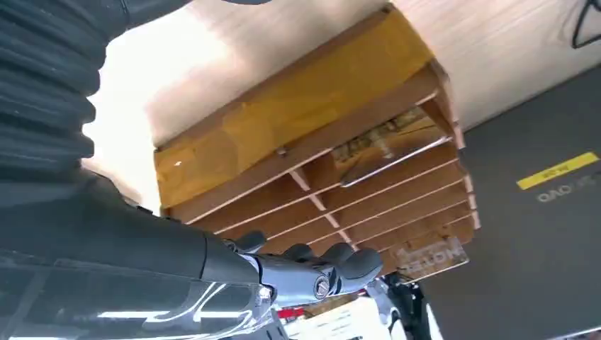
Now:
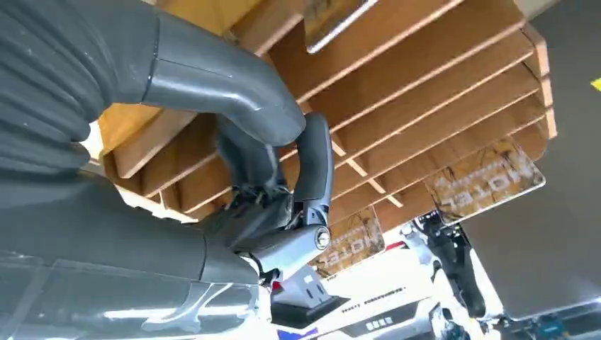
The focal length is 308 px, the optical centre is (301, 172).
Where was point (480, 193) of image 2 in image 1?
[427, 263]
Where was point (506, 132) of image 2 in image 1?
[447, 222]
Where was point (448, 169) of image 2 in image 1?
[407, 243]
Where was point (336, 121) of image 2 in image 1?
[338, 205]
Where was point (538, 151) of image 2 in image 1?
[467, 237]
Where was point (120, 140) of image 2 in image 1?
[179, 200]
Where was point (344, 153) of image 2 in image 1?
[338, 225]
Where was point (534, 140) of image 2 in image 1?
[465, 229]
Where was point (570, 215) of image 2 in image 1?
[488, 281]
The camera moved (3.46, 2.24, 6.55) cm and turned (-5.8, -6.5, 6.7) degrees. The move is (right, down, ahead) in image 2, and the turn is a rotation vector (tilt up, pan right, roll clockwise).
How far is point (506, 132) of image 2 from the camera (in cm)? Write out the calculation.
Same point in image 1: (447, 222)
Lens distortion: small
Corrected for the turn = (447, 222) rotated by (5.8, 6.5, -6.7) degrees = (494, 172)
Disparity in y = 172 - 132 = 40 px
Pixels from centre = 172 - 172 = 0 px
Depth = (focal length * move down - pixels from centre * move ahead) / disparity = (308 * 2.24 - 0 * 6.55) / 40 = (689.92 - 0) / 40 = 689.92 / 40 = 17.2 cm
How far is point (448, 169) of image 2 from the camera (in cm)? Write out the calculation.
Same point in image 1: (407, 243)
Lens distortion: small
Corrected for the turn = (407, 243) rotated by (5.8, 6.5, -6.7) degrees = (452, 198)
Disparity in y = 198 - 169 = 29 px
Pixels from centre = 198 - 172 = 26 px
Depth = (focal length * move down - pixels from centre * move ahead) / disparity = (308 * 2.24 - 26 * 6.55) / 29 = (689.92 - 170.3) / 29 = 519.62 / 29 = 17.9 cm
